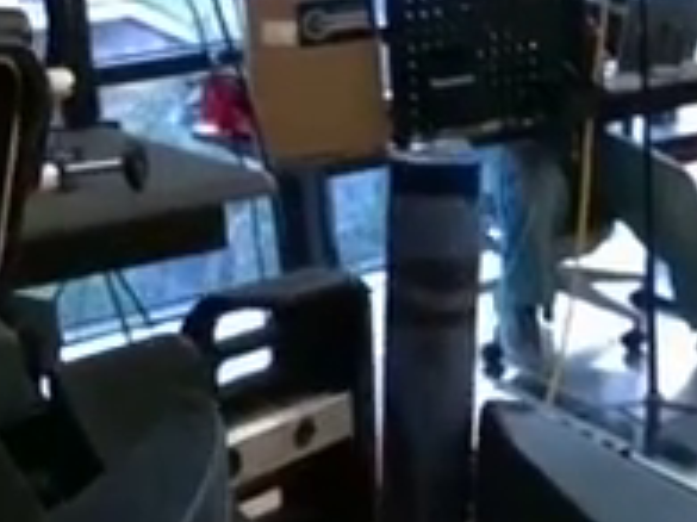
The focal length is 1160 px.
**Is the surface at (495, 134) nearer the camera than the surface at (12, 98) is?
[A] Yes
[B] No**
B

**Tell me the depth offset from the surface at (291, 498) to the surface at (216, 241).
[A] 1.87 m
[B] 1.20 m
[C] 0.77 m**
C

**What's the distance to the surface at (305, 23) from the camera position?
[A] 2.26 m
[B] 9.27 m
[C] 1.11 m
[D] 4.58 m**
A

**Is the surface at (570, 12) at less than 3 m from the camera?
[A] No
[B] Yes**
B

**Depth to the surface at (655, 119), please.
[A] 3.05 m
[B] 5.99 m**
A

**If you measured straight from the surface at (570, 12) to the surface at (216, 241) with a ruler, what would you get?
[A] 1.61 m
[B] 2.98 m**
A

